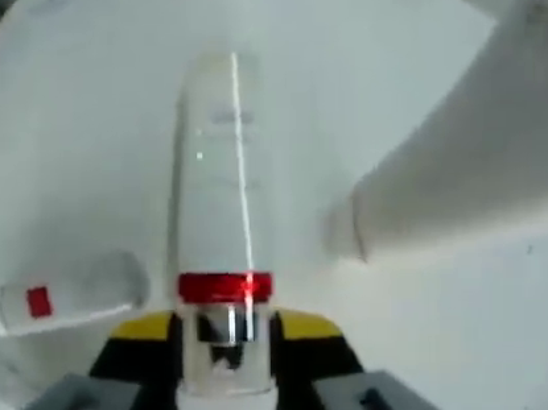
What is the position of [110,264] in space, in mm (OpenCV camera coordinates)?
(-74, 29, 109)

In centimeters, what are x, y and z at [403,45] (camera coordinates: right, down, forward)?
(14.0, -15.7, 22.5)

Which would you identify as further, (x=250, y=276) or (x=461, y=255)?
(x=461, y=255)

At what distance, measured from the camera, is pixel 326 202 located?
0.16 metres

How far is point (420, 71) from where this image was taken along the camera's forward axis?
216 mm

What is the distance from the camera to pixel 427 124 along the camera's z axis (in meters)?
0.08

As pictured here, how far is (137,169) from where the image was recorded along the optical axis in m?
0.14

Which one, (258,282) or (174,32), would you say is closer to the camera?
(258,282)

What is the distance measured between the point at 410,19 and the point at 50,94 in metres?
0.39

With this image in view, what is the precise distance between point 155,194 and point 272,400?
130 mm

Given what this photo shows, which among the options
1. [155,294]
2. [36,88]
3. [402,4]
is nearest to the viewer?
[155,294]

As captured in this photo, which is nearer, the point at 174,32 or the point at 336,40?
the point at 174,32

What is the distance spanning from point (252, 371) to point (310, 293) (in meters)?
0.06

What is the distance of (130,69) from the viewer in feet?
0.54

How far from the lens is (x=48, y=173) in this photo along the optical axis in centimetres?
13.1

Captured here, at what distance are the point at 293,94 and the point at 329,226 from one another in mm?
91

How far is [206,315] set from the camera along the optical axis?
10.4 centimetres

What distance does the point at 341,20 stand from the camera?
0.718 feet

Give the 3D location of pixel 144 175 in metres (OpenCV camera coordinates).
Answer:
(-0.072, -0.016, 0.143)

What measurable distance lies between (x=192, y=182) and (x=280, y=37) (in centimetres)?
14.3

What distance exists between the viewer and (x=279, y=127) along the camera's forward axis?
0.547 feet

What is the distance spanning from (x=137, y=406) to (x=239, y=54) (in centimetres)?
21.0

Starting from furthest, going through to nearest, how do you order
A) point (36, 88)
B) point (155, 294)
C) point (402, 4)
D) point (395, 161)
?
point (402, 4) → point (36, 88) → point (155, 294) → point (395, 161)
